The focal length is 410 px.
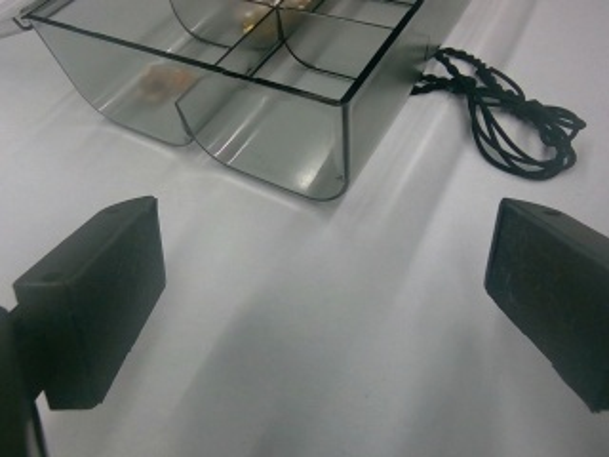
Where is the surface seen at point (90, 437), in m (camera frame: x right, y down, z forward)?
(-0.054, 0.053, 0.102)

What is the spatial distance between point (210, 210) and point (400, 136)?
0.072 m

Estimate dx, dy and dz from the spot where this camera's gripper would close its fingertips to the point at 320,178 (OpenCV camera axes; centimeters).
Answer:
(-0.3, -1.7, 1.1)

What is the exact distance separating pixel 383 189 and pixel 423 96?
0.049 metres

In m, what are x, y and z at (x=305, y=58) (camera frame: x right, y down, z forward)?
(0.000, -0.070, 0.170)

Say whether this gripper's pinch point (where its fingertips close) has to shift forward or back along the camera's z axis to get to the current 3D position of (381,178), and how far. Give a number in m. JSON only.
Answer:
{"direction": "forward", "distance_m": 0.028}

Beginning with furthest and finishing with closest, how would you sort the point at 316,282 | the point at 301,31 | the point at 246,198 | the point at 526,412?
the point at 301,31 > the point at 246,198 > the point at 316,282 > the point at 526,412

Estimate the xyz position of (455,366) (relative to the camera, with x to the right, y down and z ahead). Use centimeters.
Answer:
(3.8, 3.4, 10.3)

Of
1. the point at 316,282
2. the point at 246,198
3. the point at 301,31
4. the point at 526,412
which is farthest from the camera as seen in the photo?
the point at 301,31

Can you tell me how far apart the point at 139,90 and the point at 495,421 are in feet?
0.460

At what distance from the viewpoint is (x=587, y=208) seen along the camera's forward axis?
125 mm

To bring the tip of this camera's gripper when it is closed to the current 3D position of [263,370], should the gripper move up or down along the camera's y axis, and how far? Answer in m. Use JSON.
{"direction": "down", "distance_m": 0.035}

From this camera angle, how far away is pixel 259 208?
0.138m

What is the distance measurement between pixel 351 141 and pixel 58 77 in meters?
0.166

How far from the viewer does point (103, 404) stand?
0.351 feet

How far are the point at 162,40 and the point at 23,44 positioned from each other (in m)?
0.089

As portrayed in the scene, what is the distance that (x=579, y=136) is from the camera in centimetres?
14.1

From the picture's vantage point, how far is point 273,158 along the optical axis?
128 mm

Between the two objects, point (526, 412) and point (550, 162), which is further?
point (550, 162)

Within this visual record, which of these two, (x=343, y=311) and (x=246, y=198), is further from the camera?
(x=246, y=198)

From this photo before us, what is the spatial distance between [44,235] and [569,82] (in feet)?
0.653

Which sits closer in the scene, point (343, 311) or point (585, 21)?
point (343, 311)

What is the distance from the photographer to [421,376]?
10.3 centimetres

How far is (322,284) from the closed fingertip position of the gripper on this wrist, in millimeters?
17

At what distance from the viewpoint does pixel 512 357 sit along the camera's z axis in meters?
0.103

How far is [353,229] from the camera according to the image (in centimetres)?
12.9

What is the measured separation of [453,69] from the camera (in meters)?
0.161
